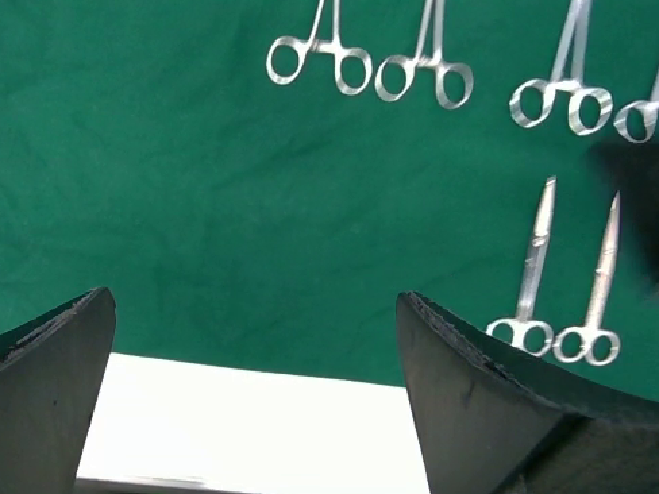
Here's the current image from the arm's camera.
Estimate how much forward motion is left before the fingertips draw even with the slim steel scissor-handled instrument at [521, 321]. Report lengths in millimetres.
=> Around 126 millimetres.
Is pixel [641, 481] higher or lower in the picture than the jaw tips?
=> Lower.
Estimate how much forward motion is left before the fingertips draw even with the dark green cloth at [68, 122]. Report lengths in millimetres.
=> Around 198 millimetres.
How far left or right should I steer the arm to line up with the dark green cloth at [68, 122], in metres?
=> 0.134 metres to the left.
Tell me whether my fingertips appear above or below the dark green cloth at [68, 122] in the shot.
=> Below.
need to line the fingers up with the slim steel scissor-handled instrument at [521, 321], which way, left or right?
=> Right.
